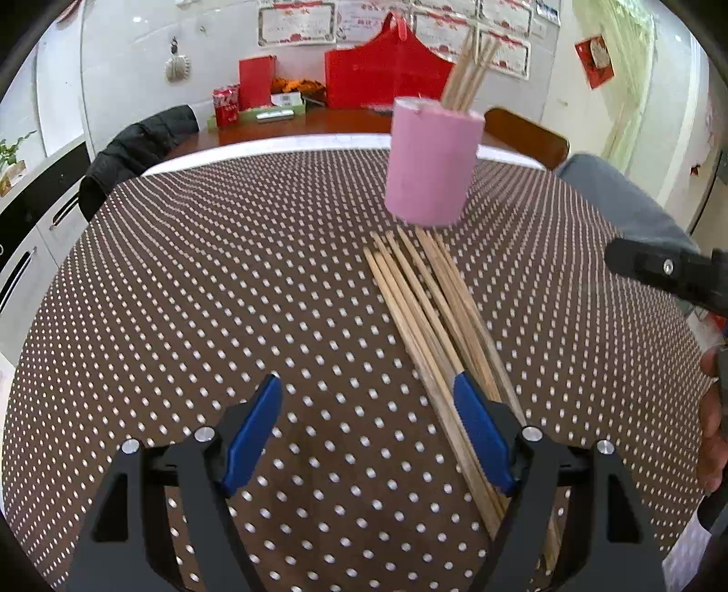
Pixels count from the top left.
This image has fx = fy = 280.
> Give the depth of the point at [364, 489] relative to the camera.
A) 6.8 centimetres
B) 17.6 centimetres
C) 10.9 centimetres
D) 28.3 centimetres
C
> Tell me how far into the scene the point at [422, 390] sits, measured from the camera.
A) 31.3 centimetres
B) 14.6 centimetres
B
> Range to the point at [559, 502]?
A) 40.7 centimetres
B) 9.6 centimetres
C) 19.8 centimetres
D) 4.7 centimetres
B
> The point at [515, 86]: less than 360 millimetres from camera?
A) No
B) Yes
A
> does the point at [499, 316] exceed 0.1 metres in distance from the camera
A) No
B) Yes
B
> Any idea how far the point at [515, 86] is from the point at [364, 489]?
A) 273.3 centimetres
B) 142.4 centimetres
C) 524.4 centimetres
B
